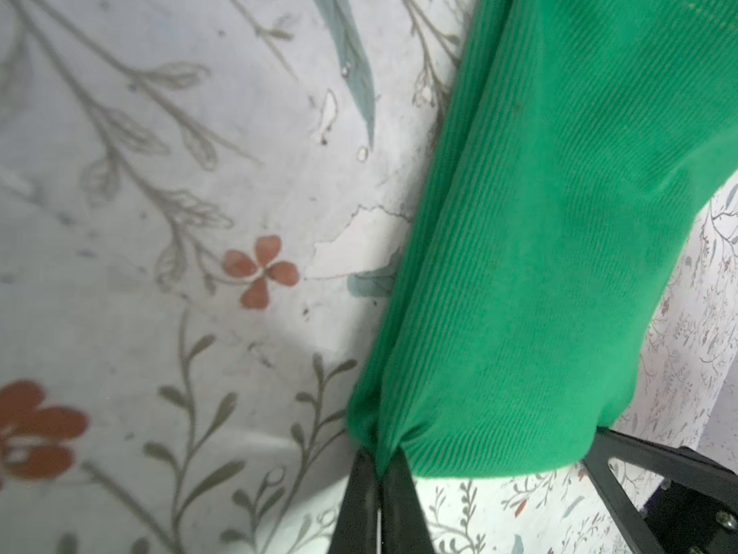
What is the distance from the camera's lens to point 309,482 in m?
0.092

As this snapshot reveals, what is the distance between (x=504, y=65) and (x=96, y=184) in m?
0.092

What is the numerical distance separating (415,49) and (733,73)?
11.7 centimetres

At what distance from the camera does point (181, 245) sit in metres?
0.063

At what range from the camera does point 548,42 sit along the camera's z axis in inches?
3.58

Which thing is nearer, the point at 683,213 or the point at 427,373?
the point at 427,373

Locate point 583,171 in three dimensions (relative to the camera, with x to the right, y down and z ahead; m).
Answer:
(0.070, -0.032, 0.106)

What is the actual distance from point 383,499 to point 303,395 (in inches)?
1.14

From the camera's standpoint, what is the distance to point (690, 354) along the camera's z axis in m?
0.320

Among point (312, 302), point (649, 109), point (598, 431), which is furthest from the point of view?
point (598, 431)

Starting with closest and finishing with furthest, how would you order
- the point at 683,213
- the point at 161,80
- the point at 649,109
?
1. the point at 161,80
2. the point at 649,109
3. the point at 683,213

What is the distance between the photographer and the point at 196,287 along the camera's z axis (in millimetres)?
66

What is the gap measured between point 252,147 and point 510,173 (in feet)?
0.221

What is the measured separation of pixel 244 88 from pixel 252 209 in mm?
20

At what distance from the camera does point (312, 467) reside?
92 mm

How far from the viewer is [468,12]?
0.083 m

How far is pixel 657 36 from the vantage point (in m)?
0.098

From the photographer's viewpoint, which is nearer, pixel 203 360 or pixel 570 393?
pixel 203 360

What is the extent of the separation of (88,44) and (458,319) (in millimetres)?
91

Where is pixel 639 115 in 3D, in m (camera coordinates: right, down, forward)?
(0.088, -0.049, 0.105)

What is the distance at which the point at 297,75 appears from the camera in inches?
2.60

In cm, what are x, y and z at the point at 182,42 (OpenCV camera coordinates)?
(-3.0, -3.6, 5.6)
